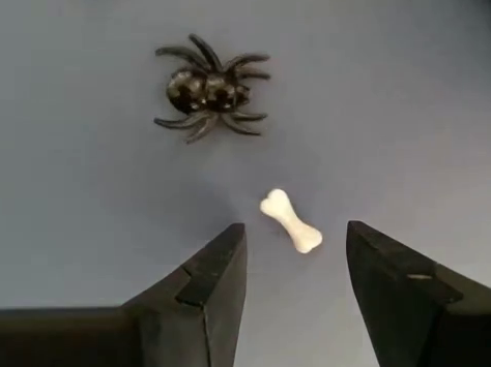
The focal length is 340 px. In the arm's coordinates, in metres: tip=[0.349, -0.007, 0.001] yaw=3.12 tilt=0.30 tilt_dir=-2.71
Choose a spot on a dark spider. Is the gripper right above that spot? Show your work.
Dark spider: pixel (206, 93)
Where the gripper would land: (287, 237)
Error right in the picture ≈ -0.026 m
Error up in the picture ≈ 0.046 m
Picture right, in the arm's axes = (cos(yaw), sin(yaw)) = (cos(3.12), sin(3.12)) = (-1.000, 0.022)
Picture up, in the arm's axes = (-sin(yaw), cos(yaw)) = (-0.022, -1.000)
Move = error right × picture right + error up × picture up = -0.026 × (-1.000, 0.022) + 0.046 × (-0.022, -1.000) = (0.025, -0.047) m
New position = tip + move = (0.349, -0.007) + (0.025, -0.047) = (0.374, -0.054) m
Length of the move = √(0.025² + (-0.047)²) = 0.053 m
Lined up (within 0.02 m)? 0.053 ≥ 0.02, so no
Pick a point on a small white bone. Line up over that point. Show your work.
Small white bone: pixel (276, 205)
Where the gripper would land: (287, 237)
Error right in the picture ≈ -0.004 m
Error up in the picture ≈ 0.012 m
Picture right, in the arm's axes = (cos(yaw), sin(yaw)) = (cos(3.12), sin(3.12)) = (-1.000, 0.022)
Picture up, in the arm's axes = (-sin(yaw), cos(yaw)) = (-0.022, -1.000)
Move = error right × picture right + error up × picture up = -0.004 × (-1.000, 0.022) + 0.012 × (-0.022, -1.000) = (0.004, -0.012) m
New position = tip + move = (0.349, -0.007) + (0.004, -0.012) = (0.353, -0.019) m
Length of the move = √(0.004² + (-0.012)²) = 0.013 m
Lined up before the move (within 0.02 m)? 0.013 < 0.02, so yes
